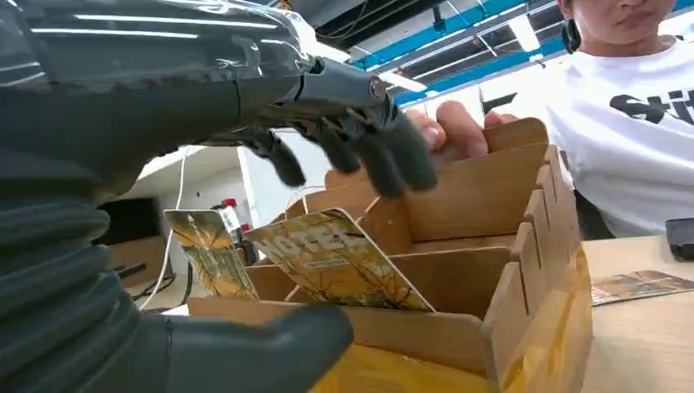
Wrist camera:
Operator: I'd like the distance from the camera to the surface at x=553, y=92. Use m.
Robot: about 0.643 m
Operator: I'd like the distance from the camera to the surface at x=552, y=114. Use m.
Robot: about 0.634 m
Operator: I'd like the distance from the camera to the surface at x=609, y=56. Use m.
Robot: about 0.633 m
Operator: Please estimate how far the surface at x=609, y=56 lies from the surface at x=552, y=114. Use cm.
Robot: about 14.8 cm
